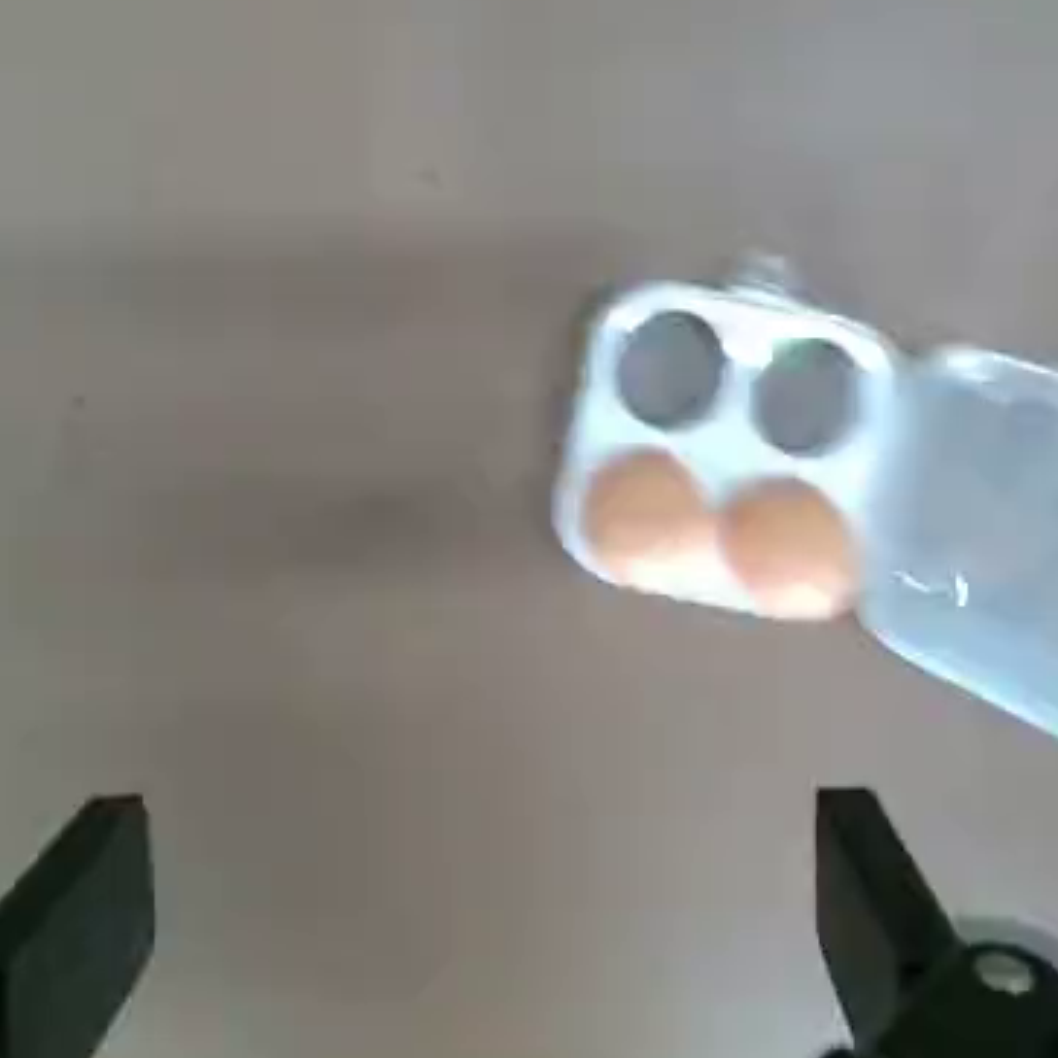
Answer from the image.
Please check if the egg near (788, 543)'s width goes beyond 1 inch.
(a) No
(b) Yes
b
